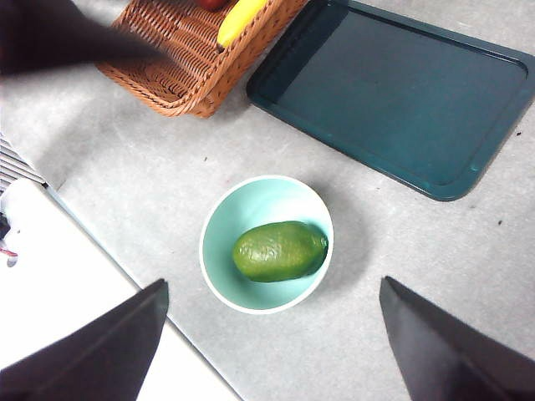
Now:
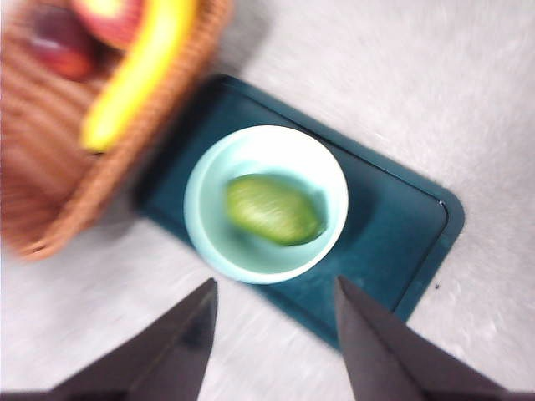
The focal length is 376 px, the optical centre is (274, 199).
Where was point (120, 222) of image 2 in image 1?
[234, 110]
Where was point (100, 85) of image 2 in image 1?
[225, 14]
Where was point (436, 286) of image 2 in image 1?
[517, 136]
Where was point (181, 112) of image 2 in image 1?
[288, 26]
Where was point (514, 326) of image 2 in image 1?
out of view
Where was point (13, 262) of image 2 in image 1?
[148, 145]
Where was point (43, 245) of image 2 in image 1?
[182, 101]
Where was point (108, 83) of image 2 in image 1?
[231, 12]
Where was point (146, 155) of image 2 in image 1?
[257, 61]
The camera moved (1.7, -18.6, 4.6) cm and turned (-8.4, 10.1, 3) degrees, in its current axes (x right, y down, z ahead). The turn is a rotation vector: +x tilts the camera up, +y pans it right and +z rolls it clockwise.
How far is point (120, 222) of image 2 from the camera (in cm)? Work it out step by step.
Match in image 1: (234, 110)
Lens distortion: small
Without the rotation = (234, 110) rotated by (8.4, -10.1, -3) degrees = (155, 49)
Shift in y = 49 - 222 = -173 px
Pixels from centre = 49 - 199 = -150 px
Depth = (focal length * move down - pixels from centre * move ahead) / shift = (376 * (-18.6) - (-150) * 4.6) / (-173) = (-6993.6 - (-690)) / (-173) = -6303.6 / (-173) = 36.4 cm
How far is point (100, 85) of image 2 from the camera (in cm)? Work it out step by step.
Match in image 1: (225, 14)
Lens distortion: small
Without the rotation = (225, 14) rotated by (8.4, -10.1, -3) degrees = (134, -66)
Shift in y = -66 - 85 = -151 px
Pixels from centre = -66 - 199 = -265 px
Depth = (focal length * move down - pixels from centre * move ahead) / shift = (376 * (-18.6) - (-265) * 4.6) / (-151) = (-6993.6 - (-1219)) / (-151) = -5774.6 / (-151) = 38.2 cm
